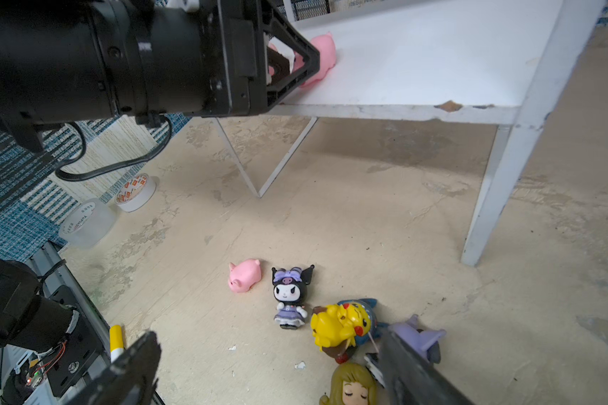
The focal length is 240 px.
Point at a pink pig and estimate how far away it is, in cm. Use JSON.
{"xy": [245, 276], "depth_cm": 29.8}
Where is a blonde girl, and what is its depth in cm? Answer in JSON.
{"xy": [350, 398], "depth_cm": 18.6}
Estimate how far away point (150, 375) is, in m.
0.09
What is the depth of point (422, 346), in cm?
18.3
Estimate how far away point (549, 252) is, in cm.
22.2
